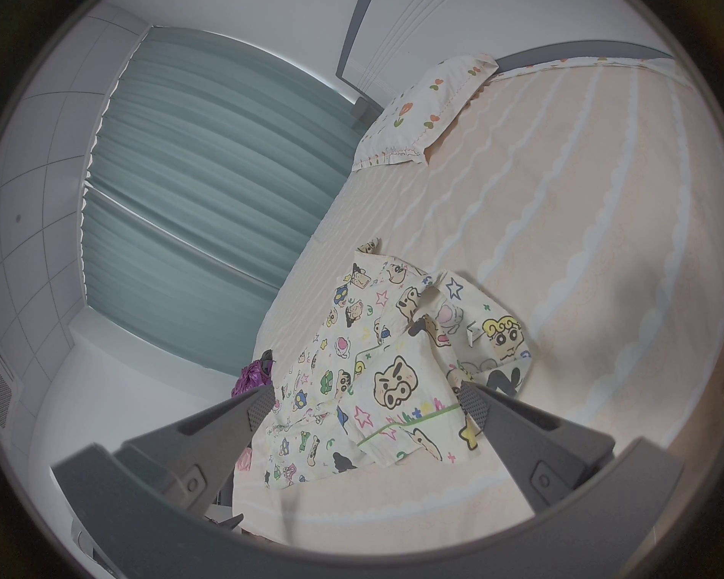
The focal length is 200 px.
Which has more distance from the camera: the point at (361, 255) or the point at (260, 230)?
The point at (260, 230)

Give the depth of the point at (228, 243) relative to the camera. Answer in m.
1.45 meters

Is the point at (224, 214) less than 0.7 meters out from the lens?
No

Between the point at (398, 392) and the point at (200, 224), which is at greater depth?
The point at (200, 224)

How much distance separates the camera from the point at (356, 343) in m?
0.33 meters

Please estimate how far the point at (361, 255) lies from the point at (228, 243). Answer in m.
1.61 meters

Roughly how far is the point at (224, 214) from the point at (260, 230) in the actual scene in m?
0.33 meters

